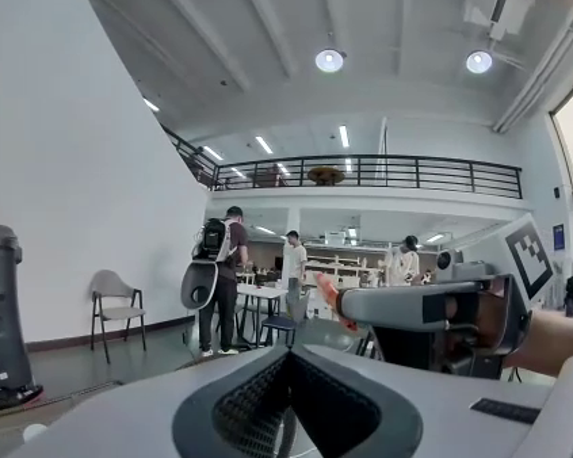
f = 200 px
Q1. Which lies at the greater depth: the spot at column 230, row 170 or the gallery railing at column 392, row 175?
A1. spot at column 230, row 170

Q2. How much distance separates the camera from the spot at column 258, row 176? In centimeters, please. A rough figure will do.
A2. 540

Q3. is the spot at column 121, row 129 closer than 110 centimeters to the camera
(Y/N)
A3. N

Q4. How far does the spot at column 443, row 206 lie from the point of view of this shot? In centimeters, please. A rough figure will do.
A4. 347

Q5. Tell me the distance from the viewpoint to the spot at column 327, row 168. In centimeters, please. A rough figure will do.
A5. 487

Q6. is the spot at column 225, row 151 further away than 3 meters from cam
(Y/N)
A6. Y

